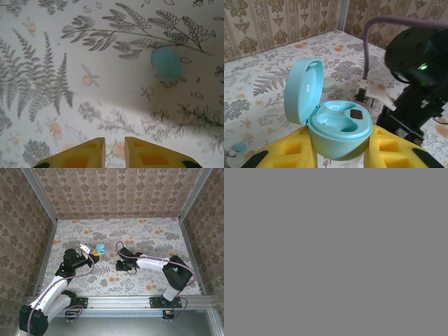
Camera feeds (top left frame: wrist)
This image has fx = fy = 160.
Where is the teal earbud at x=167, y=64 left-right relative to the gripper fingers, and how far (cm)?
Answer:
right by 3.1 cm
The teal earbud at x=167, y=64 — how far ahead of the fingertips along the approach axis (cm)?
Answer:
2.1 cm
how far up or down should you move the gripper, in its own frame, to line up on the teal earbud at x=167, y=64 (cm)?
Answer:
up by 4.3 cm
